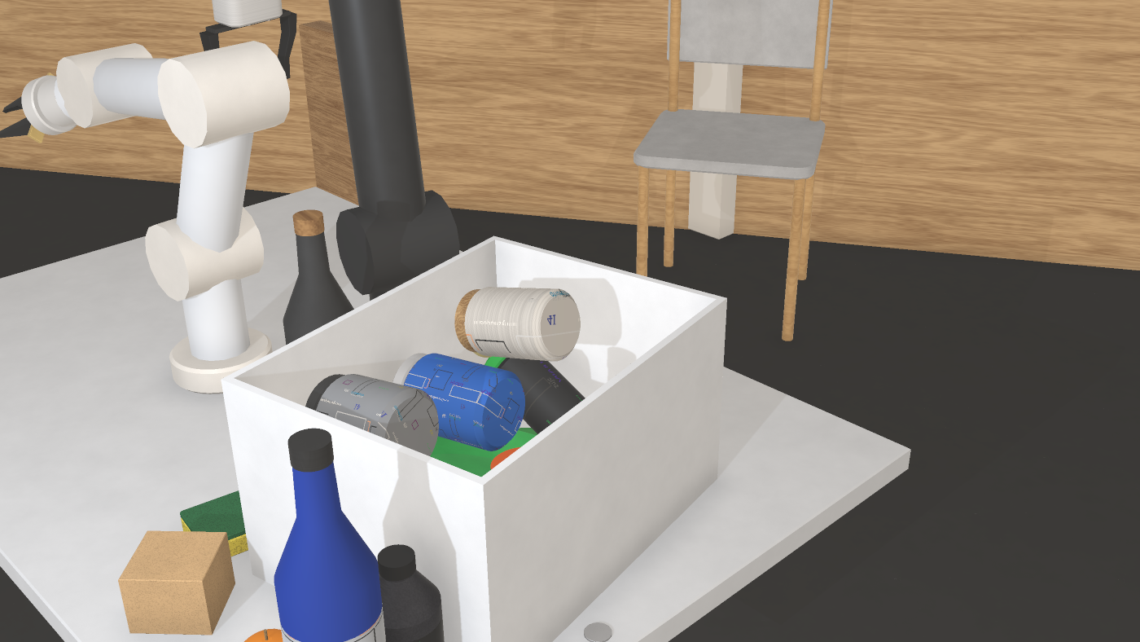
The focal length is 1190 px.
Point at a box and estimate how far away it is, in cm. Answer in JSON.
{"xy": [177, 582], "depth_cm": 106.9}
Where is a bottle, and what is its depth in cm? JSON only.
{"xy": [325, 557], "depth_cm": 84.7}
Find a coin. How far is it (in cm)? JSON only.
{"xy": [598, 632], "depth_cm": 109.1}
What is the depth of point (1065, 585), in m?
2.163
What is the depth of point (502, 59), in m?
3.608
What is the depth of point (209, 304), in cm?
146.1
